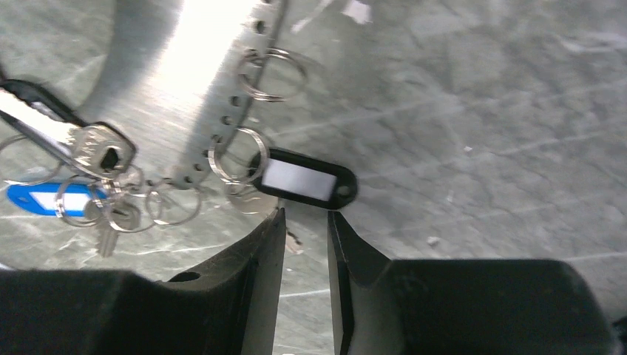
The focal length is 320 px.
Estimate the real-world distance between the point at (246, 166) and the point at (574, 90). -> Roughly 12.6 cm
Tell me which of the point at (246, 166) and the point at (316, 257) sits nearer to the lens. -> The point at (246, 166)
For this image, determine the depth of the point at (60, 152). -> Roughly 13.7 cm
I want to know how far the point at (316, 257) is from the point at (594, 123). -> Roughly 13.3 cm
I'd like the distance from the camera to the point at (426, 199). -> Roughly 14.3 cm
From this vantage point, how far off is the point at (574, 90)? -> Roughly 10.9 cm
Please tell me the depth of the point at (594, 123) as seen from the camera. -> Roughly 11.6 cm
